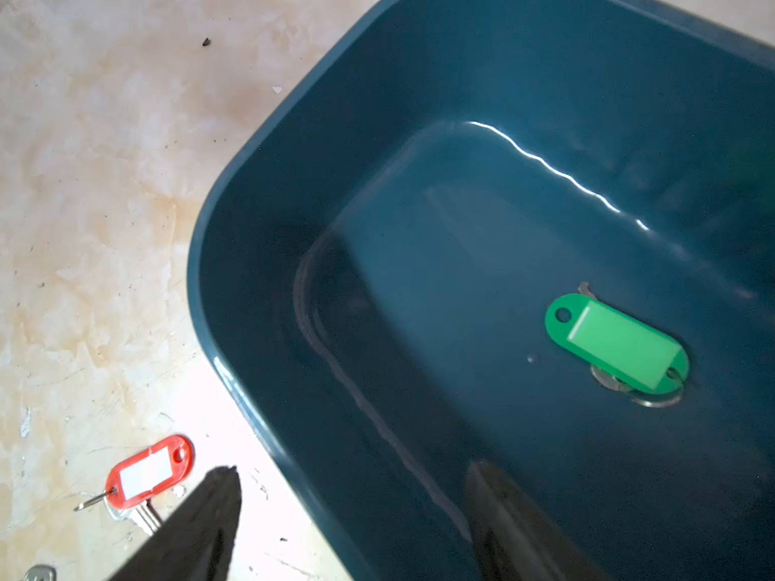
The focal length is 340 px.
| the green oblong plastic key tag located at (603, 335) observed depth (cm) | 13 |
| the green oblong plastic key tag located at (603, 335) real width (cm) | 2 |
